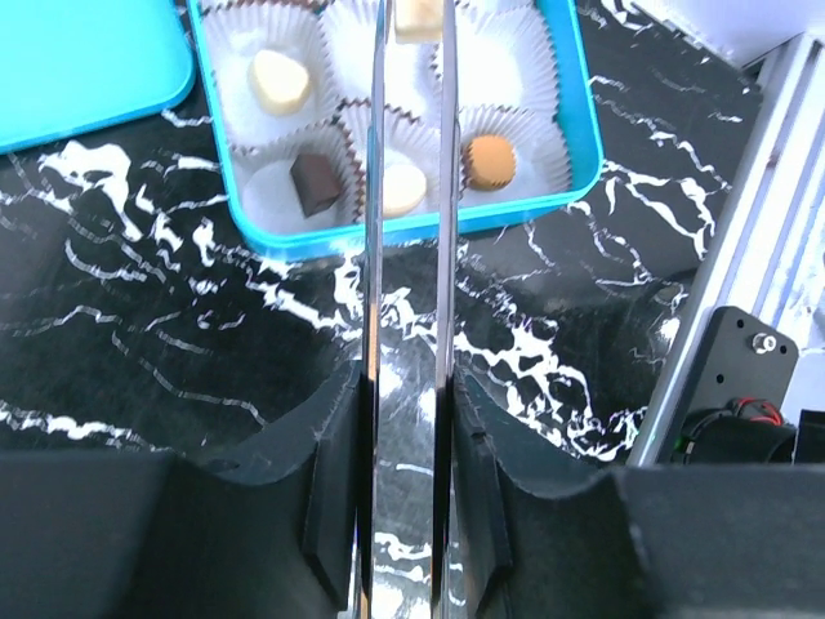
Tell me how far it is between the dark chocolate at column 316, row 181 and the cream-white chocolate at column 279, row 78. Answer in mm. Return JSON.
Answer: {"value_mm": 56}
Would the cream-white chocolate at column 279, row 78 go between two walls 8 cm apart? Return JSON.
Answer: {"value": true}
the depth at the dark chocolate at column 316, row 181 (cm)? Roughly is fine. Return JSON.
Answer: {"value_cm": 25}
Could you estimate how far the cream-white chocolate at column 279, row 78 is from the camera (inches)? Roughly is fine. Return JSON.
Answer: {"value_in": 10}
